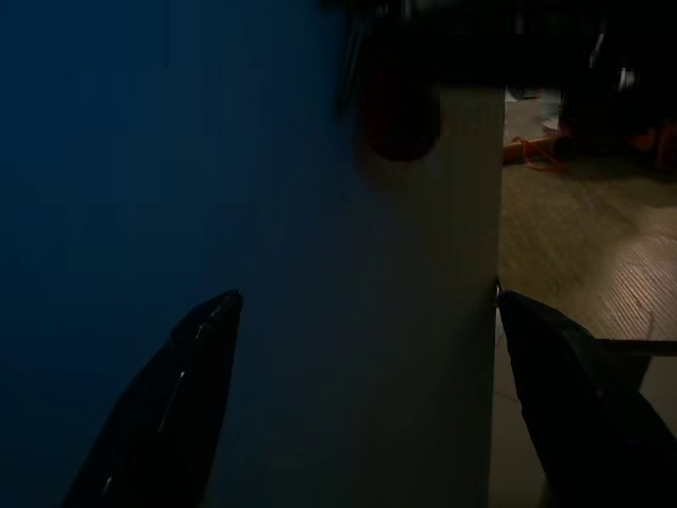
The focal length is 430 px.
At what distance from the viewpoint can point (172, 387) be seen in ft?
0.245

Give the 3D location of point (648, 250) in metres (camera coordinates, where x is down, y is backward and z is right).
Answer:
(-0.002, -0.420, 0.298)

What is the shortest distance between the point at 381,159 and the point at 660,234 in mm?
377

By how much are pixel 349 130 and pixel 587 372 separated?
151 millimetres

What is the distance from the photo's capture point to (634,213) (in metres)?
0.483

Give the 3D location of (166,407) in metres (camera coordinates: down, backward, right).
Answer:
(0.026, -0.071, -0.029)

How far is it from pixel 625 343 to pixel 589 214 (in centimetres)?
21.4

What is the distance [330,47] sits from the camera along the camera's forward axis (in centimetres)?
17.9

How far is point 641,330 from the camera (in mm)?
334

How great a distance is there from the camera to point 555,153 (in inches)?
25.65

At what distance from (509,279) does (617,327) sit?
9.6cm

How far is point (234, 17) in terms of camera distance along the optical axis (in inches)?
5.76

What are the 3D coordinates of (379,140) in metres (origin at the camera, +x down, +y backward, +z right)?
(-0.054, -0.210, 0.018)

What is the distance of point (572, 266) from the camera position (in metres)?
0.414

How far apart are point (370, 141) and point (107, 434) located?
0.569ft

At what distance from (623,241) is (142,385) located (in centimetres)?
48.5

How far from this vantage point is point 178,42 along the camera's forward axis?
0.437 ft

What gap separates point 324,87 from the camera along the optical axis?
18.1 cm
